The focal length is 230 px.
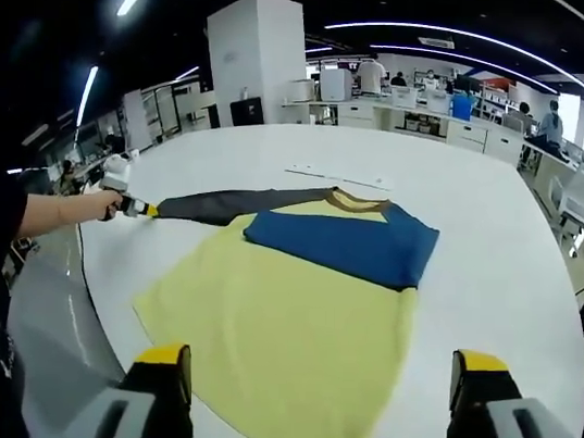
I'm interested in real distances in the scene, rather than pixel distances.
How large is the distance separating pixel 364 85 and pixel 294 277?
4.377 meters

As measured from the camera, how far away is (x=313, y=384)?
17.7cm

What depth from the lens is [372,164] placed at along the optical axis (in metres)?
0.612

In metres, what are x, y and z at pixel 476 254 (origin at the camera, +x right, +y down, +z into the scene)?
(0.297, 0.050, 0.278)

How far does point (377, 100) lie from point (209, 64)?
2.484m

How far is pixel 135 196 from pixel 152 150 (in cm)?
107.5

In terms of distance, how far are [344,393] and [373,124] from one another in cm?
244.6

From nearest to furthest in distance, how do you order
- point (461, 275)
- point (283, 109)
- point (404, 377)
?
point (404, 377) < point (461, 275) < point (283, 109)

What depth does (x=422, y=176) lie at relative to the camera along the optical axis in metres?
0.527

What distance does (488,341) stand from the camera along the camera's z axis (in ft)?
0.531

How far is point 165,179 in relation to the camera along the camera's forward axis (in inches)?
30.27

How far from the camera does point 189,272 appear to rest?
33.5 centimetres

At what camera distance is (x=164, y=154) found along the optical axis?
1211 millimetres

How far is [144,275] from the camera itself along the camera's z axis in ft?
1.127

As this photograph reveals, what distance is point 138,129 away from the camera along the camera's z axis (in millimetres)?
4913

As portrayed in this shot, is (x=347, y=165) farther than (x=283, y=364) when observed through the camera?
Yes

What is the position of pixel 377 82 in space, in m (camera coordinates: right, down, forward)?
(1.502, -2.627, 3.524)

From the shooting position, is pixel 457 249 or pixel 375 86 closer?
pixel 457 249

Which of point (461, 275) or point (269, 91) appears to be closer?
point (461, 275)

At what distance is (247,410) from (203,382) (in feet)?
0.195

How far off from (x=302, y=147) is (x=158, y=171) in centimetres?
66.1

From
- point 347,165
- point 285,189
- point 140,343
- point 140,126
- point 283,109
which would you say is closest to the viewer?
point 140,343

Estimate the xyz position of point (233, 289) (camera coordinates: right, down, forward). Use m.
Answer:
(-0.082, 0.095, 0.296)
